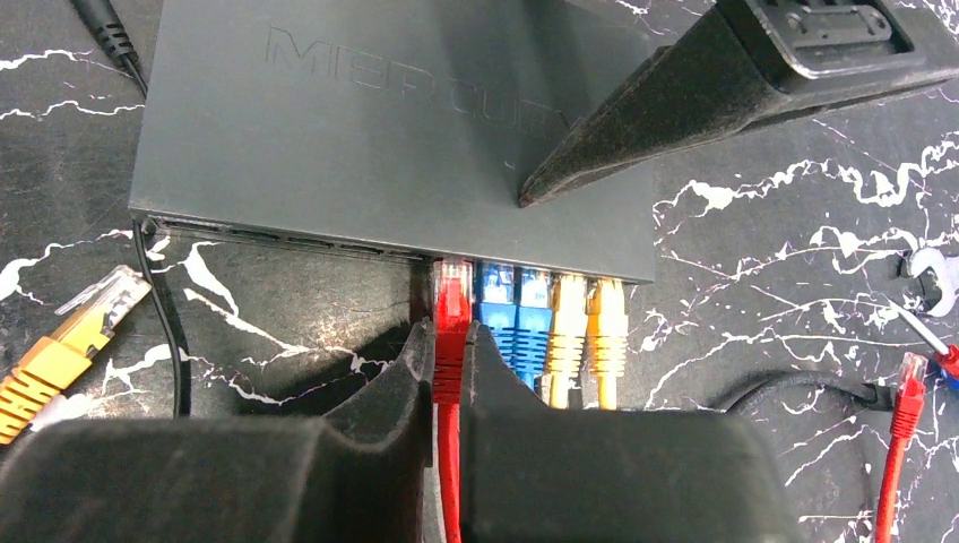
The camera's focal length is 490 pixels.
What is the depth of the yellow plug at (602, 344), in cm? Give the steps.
Actual span ≈ 1.4 cm
Endpoints: (587, 344), (625, 344)
Span in pixels = 625 - 587 = 38 px
Distance = focal length × actual span / span in pixels = 490 × 1.4 / 38 = 18.1 cm
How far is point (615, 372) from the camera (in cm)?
17.3
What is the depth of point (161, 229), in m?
0.13
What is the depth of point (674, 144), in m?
0.10
